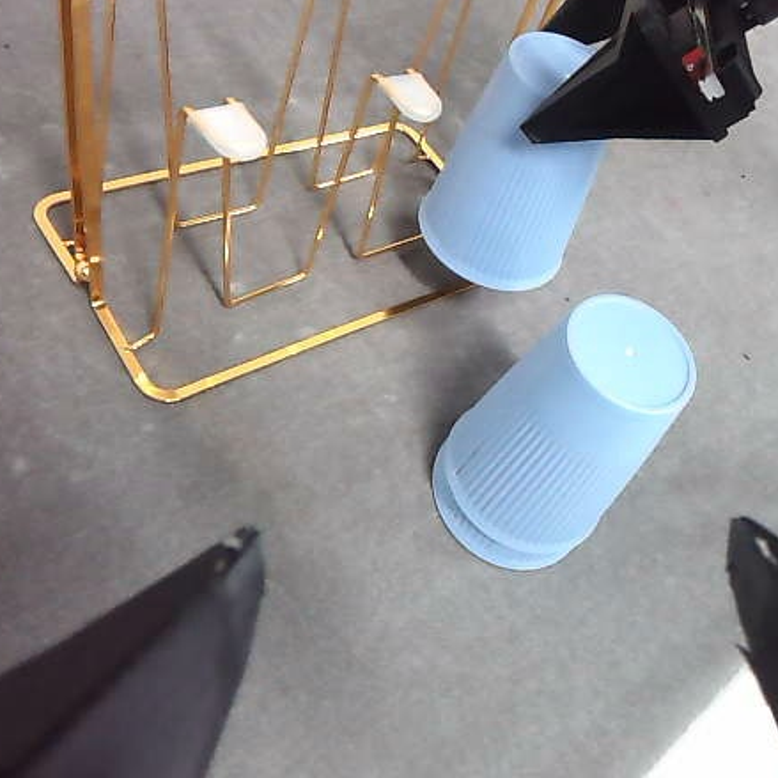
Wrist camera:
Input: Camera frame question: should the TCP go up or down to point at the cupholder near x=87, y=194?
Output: Up
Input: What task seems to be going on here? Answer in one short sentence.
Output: A robot seems to be handling cups, perhaps to hang them on the rack.
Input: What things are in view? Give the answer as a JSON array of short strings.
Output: ["gold wire rack with white tips", "light blue cup held by a black gripper", "light blue upside-down cup or stack of cups", "black gripper at the upper right", "dark gripper fingers at the bottom corners", "grey surface"]
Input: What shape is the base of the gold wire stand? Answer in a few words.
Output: A rectangle with rounded corners
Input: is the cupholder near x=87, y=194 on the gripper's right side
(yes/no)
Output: No
